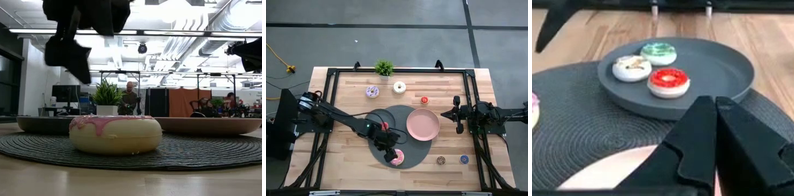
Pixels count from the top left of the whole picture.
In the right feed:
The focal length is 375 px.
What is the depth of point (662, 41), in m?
0.555
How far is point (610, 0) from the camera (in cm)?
41.1
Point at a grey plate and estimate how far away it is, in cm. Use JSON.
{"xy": [727, 73], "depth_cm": 49.3}
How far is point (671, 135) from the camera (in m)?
0.078
